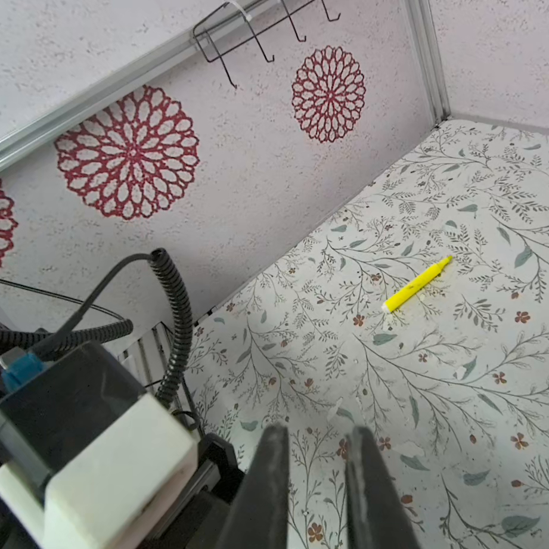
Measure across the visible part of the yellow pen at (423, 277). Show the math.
Actual size ≈ 12.4 cm
Edges: (383, 311), (451, 255)
Apparent size = √((451 - 383)² + (311 - 255)²) = 88 px
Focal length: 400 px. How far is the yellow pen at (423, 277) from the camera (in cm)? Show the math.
Depth = focal length × actual size / apparent size = 400 × 12.4 / 88 = 56.4 cm
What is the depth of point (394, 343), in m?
0.52
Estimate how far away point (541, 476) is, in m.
0.35
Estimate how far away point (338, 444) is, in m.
0.45
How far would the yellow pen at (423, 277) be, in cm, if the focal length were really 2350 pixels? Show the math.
Depth = focal length × actual size / apparent size = 2350 × 12.4 / 88 = 331.1 cm
